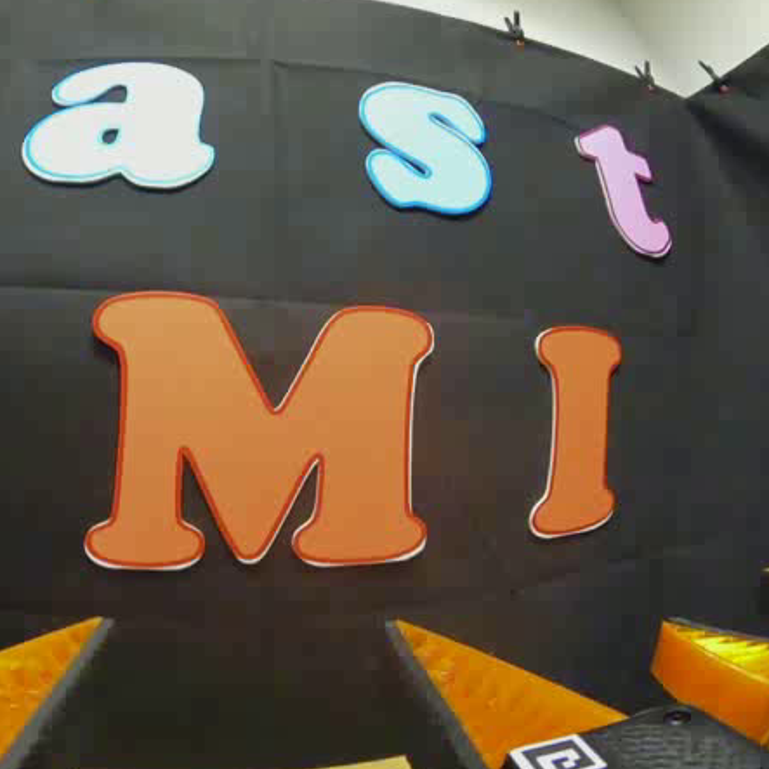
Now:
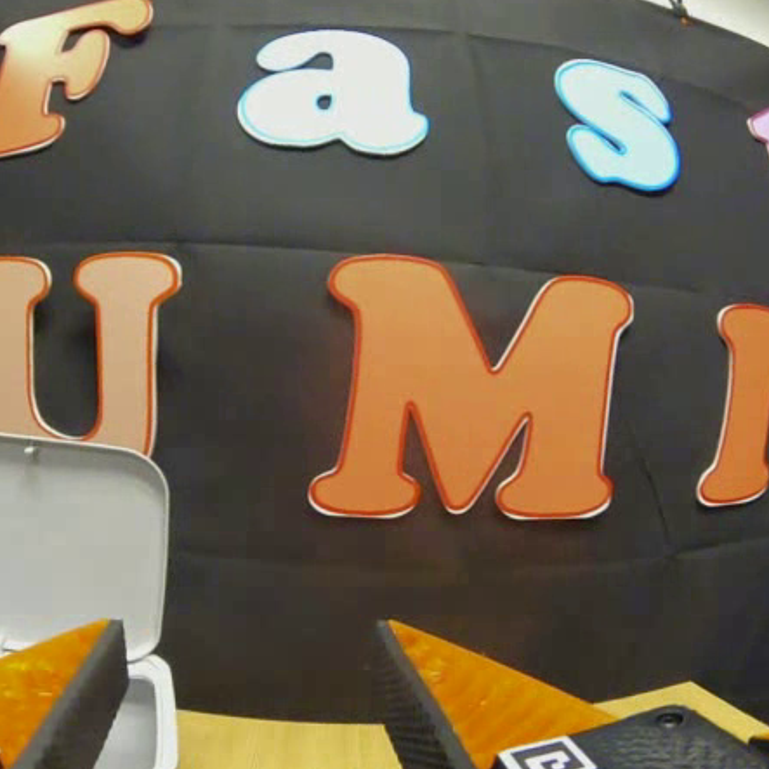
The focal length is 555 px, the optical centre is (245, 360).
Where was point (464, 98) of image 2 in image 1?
[258, 126]
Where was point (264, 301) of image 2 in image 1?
[33, 343]
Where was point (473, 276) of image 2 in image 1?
[250, 312]
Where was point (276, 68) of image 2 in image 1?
[69, 103]
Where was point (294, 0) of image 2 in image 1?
[102, 33]
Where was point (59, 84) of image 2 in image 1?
out of view
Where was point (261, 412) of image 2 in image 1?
[33, 462]
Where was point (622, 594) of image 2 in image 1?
hidden
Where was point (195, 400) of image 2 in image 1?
out of view
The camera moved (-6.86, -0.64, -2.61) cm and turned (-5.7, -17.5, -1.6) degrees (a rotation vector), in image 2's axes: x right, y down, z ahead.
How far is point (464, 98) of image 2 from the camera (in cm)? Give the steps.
Match in image 1: (258, 126)
Lens distortion: too large to triangulate
Depth by eye ≈ 62.8 cm
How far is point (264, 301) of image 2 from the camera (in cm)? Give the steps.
Match in image 1: (33, 343)
Lens distortion: too large to triangulate
Depth by eye ≈ 63.8 cm
